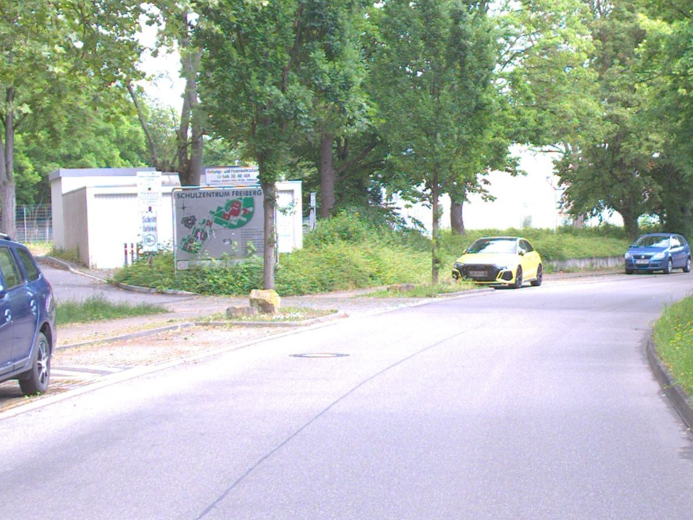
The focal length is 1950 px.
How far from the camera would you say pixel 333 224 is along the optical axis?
57.2m

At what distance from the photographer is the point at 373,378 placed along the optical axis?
2130 cm

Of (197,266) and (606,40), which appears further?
(606,40)

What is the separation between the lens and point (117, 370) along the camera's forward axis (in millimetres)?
21927

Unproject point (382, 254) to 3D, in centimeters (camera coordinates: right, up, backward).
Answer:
(103, 14, -5518)

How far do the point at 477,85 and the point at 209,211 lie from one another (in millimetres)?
7439

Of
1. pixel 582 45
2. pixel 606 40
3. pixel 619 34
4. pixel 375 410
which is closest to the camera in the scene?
pixel 375 410

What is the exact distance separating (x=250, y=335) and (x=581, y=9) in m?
40.4

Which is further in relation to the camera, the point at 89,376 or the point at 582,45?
the point at 582,45

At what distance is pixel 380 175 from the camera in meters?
70.8

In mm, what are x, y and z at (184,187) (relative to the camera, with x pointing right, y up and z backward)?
(-4995, 2232, -60160)

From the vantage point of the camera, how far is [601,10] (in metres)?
70.0

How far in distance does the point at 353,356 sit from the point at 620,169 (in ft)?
179

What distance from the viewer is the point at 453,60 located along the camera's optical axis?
48.6 metres

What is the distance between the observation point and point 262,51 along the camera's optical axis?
3430 centimetres

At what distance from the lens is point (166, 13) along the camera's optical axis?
32833 mm

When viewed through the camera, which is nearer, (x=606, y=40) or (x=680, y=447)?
(x=680, y=447)

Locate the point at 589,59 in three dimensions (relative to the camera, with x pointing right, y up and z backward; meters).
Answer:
(8.86, 7.26, -70.84)

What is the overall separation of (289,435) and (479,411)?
262 centimetres

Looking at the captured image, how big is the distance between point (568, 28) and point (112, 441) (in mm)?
58740

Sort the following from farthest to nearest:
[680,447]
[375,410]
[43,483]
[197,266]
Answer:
[197,266] > [375,410] > [680,447] > [43,483]

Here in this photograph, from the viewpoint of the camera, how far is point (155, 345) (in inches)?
1054

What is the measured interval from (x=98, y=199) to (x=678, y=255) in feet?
70.5
